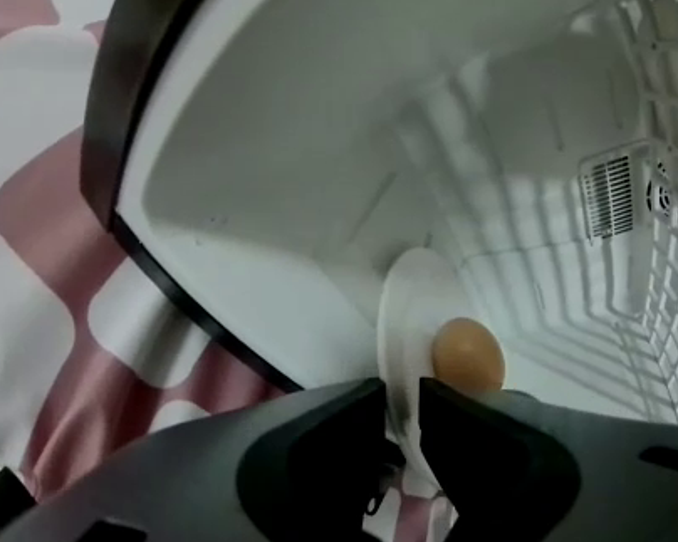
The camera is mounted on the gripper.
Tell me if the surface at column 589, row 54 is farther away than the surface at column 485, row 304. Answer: no
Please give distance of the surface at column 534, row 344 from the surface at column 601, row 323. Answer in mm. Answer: 97 mm
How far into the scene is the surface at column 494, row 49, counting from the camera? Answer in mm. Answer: 122 mm
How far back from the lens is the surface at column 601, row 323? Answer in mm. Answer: 211 mm
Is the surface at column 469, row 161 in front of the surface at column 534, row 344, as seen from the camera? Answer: yes
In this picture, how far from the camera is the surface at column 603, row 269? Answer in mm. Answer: 185 mm
